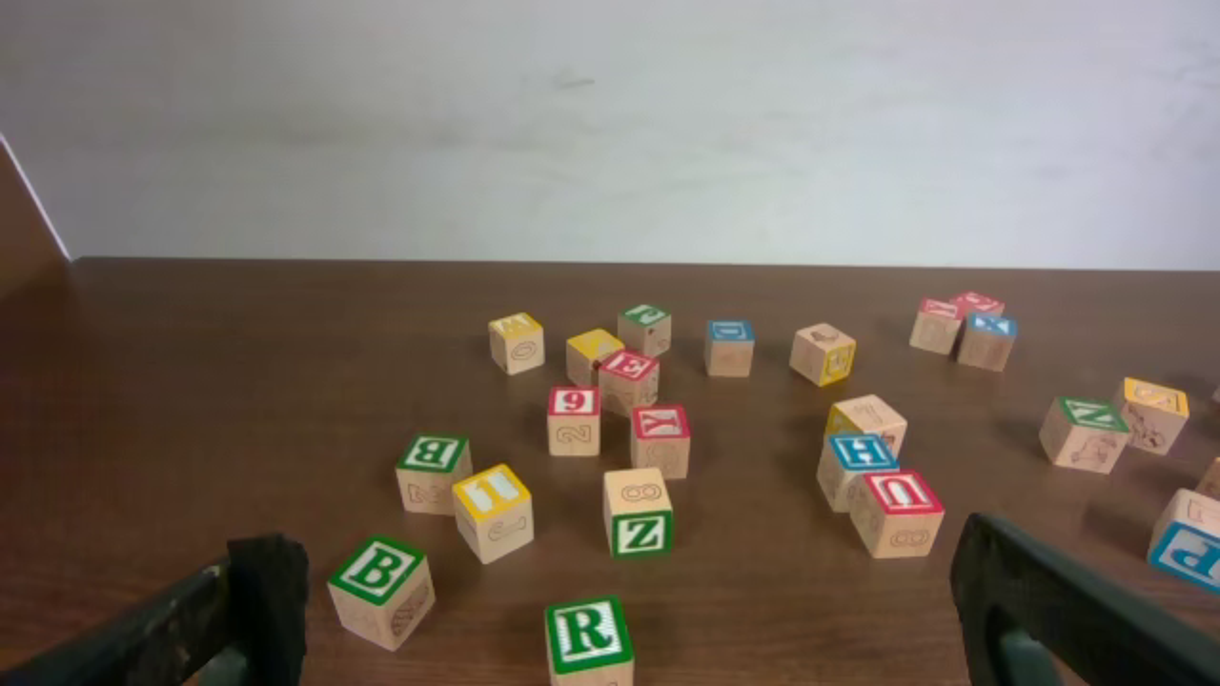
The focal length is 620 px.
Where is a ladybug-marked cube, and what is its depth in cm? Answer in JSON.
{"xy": [384, 597], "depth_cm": 24.8}
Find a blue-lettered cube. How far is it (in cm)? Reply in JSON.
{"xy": [858, 456], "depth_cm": 33.0}
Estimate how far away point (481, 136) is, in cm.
56.8
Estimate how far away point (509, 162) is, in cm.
58.0
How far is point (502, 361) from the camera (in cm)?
45.5
